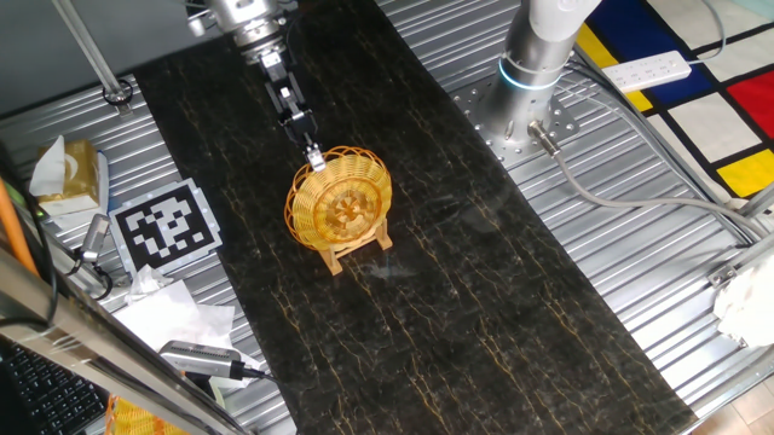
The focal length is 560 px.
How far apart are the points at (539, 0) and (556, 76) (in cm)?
20.8
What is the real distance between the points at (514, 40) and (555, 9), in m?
0.12
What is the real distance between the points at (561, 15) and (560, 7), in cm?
1.7
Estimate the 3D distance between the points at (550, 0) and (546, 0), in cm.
0.7
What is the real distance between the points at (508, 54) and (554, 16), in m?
0.15
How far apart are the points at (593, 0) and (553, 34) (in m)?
0.09
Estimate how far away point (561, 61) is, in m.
1.02
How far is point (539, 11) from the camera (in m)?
0.91
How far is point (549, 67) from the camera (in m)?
1.03
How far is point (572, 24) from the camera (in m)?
0.94
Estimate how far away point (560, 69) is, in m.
1.05
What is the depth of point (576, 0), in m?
0.89
